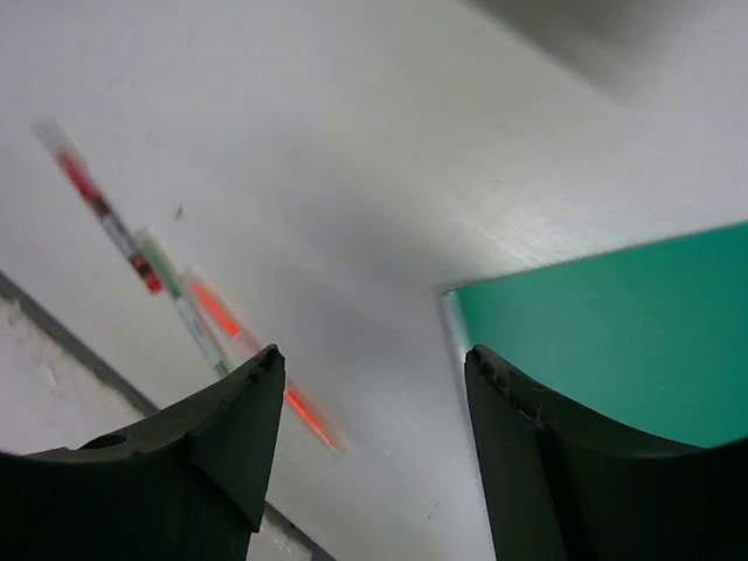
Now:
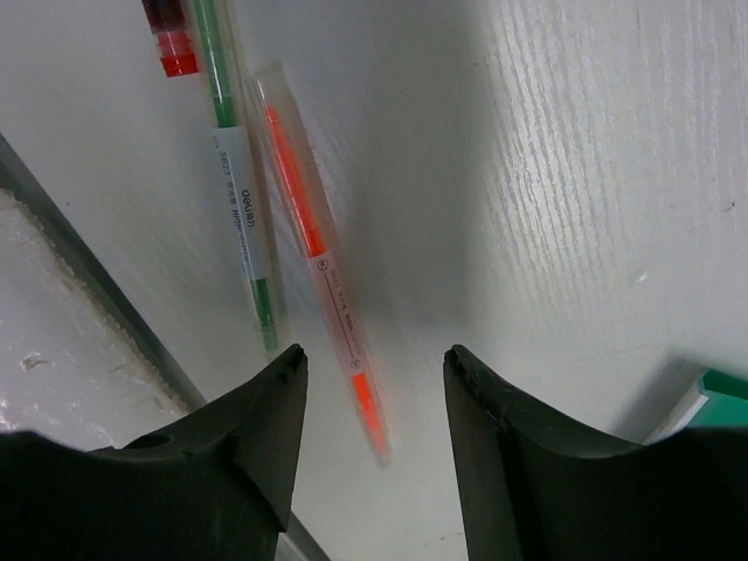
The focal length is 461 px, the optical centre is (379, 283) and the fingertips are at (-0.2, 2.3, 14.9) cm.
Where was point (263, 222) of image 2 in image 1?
[209, 335]
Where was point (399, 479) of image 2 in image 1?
[356, 471]
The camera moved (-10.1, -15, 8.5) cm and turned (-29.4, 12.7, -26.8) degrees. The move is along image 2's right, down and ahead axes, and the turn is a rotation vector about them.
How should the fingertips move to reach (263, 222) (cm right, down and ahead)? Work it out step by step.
Same point in image 1: (209, 335)
Lens distortion: small
With the camera's turn undone = (209, 335) rotated by (29.4, -12.7, 26.8) degrees = (105, -53)
Shift in y = -53 - 222 = -275 px
Pixels from centre = -53 - 283 = -336 px
Depth = (focal length * move down - pixels from centre * move ahead) / shift = (461 * (-15) - (-336) * 8.5) / (-275) = (-6915 - (-2856)) / (-275) = -4059 / (-275) = 14.8 cm
Right of the camera = (x - centre x) * depth / focal length = (263 - 379) * 14.8 / 461 = -3.7 cm
Down from the camera = (y - centre y) * depth / focal length = (222 - 283) * 14.8 / 461 = -2.0 cm
From the fingertips = (right, down, depth) - fingertips = (-3.7, -2.0, 14.8) - (-0.2, 2.3, 14.9) = (-3.5, -4.3, -0.1) cm
Between the fingers? no
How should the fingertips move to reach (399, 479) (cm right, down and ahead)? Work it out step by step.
Same point in image 1: (356, 471)
Lens distortion: small
With the camera's turn undone = (356, 471) rotated by (29.4, -12.7, 26.8) degrees = (229, 181)
Shift in y = 181 - 479 = -298 px
Pixels from centre = 181 - 283 = -102 px
Depth = (focal length * move down - pixels from centre * move ahead) / shift = (461 * (-15) - (-102) * 8.5) / (-298) = (-6915 - (-867)) / (-298) = -6048 / (-298) = 20.3 cm
Right of the camera = (x - centre x) * depth / focal length = (399 - 379) * 20.3 / 461 = 0.9 cm
Down from the camera = (y - centre y) * depth / focal length = (479 - 283) * 20.3 / 461 = 8.6 cm
From the fingertips = (right, down, depth) - fingertips = (0.9, 8.6, 20.3) - (-0.2, 2.3, 14.9) = (1.1, 6.3, 5.4) cm
Between the fingers? no
